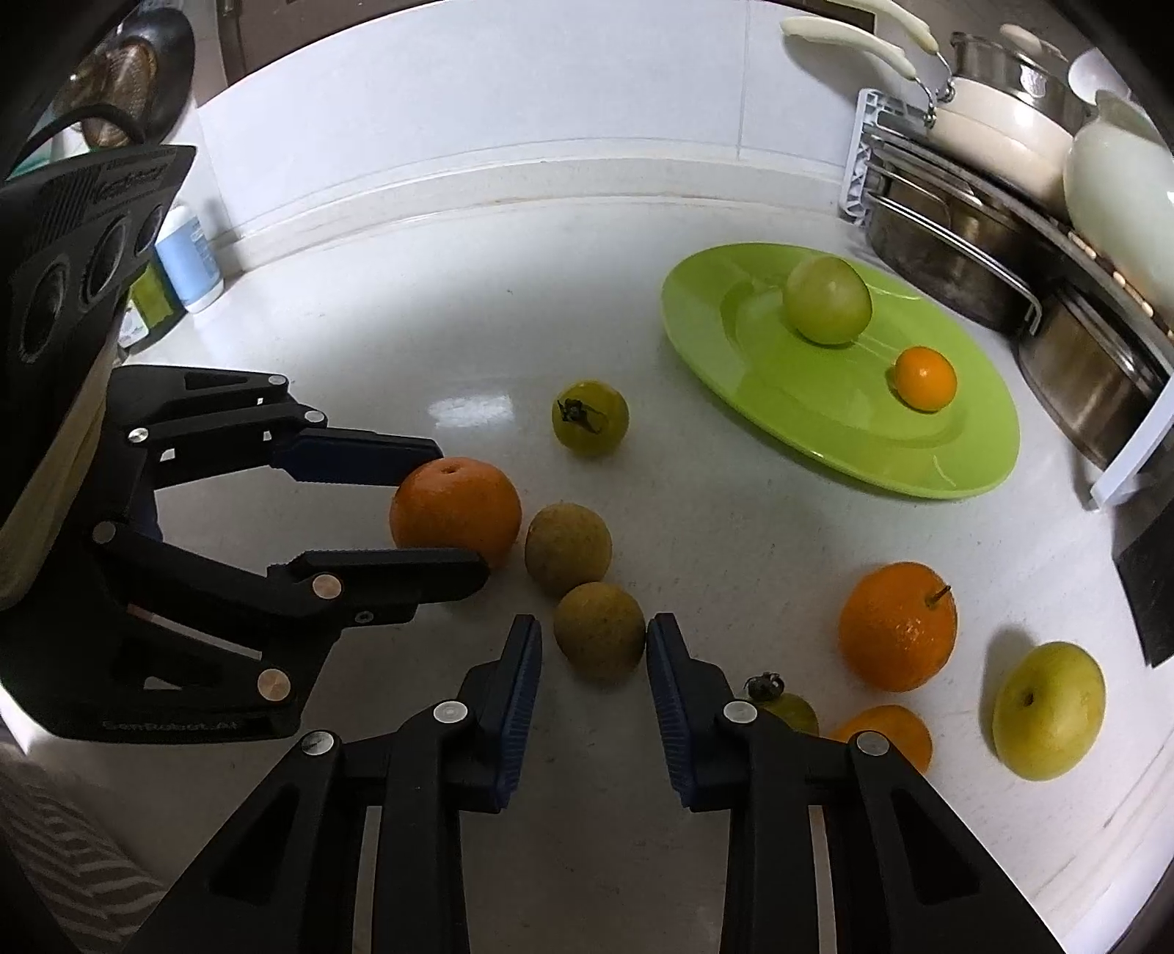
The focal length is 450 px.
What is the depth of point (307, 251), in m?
0.371
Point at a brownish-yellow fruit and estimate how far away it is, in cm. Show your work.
Position in the image: (569, 541)
Opposite edges: (525, 563), (606, 529)
Size in the image = √((606 - 525)² + (563 - 529)²) = 88 px
Actual size ≈ 2.6 cm
Depth = focal length × actual size / size in the image = 450 × 2.6 / 88 = 13.3 cm
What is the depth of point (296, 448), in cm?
11.7
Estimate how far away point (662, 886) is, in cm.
9.1
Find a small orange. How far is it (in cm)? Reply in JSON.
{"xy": [454, 501], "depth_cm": 12.7}
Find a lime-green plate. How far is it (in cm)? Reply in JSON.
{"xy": [829, 402], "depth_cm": 19.0}
